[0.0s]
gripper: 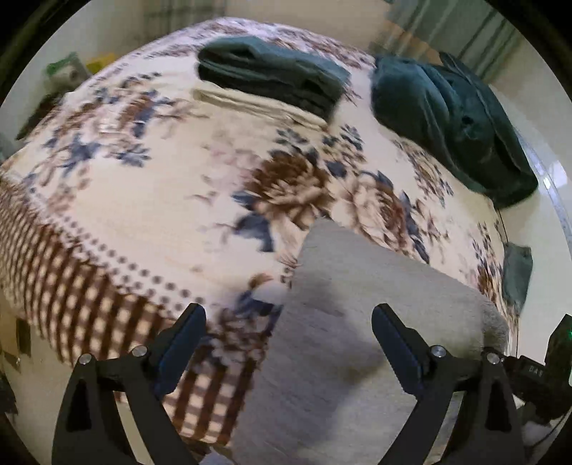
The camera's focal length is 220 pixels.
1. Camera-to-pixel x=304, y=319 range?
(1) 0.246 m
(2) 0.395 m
(1)
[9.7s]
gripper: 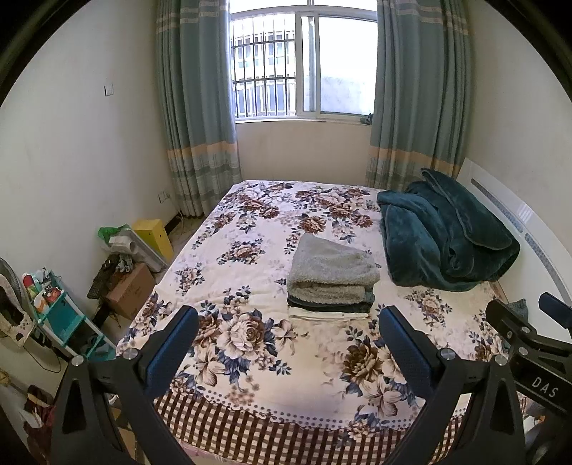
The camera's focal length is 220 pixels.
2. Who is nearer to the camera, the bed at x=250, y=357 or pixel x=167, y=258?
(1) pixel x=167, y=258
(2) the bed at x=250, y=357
(2)
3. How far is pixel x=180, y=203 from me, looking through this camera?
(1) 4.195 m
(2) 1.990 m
(2)
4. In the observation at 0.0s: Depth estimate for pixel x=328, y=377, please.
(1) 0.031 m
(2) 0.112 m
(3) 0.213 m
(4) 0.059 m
(3)
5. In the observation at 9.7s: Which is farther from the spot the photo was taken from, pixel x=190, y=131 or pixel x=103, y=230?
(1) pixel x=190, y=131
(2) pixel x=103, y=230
(1)
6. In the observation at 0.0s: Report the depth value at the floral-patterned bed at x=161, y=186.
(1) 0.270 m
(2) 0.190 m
(1)
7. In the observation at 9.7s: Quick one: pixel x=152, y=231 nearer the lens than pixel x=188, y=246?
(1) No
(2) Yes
(1)
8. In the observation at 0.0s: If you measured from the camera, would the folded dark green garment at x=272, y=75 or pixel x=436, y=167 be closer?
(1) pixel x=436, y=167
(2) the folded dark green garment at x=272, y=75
(2)
